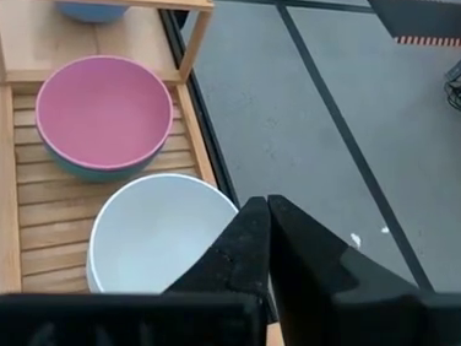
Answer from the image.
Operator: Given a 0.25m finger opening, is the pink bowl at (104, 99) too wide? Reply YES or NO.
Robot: NO
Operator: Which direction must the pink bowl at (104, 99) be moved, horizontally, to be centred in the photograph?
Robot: right
